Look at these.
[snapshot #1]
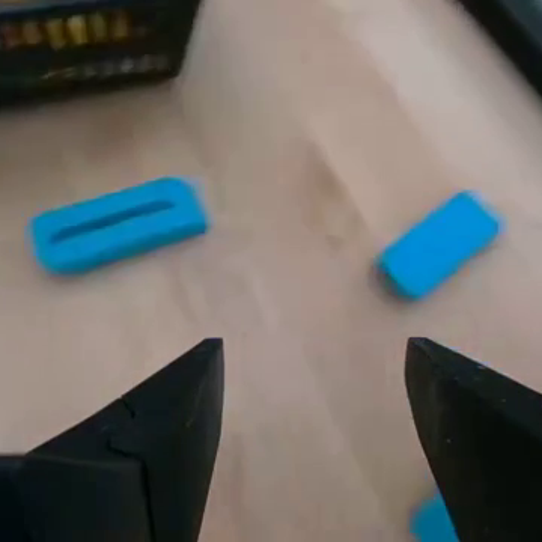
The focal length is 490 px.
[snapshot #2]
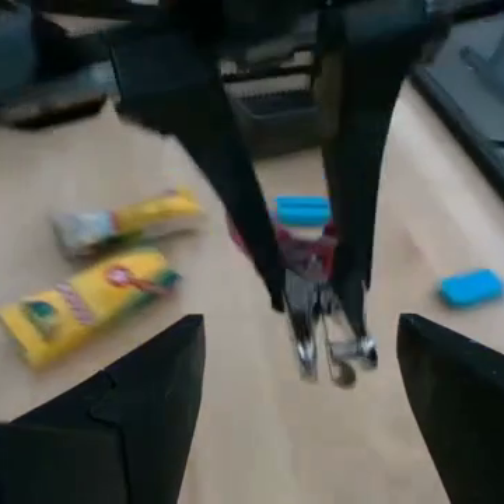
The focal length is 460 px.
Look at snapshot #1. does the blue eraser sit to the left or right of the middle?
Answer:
left
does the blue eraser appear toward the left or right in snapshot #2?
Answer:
right
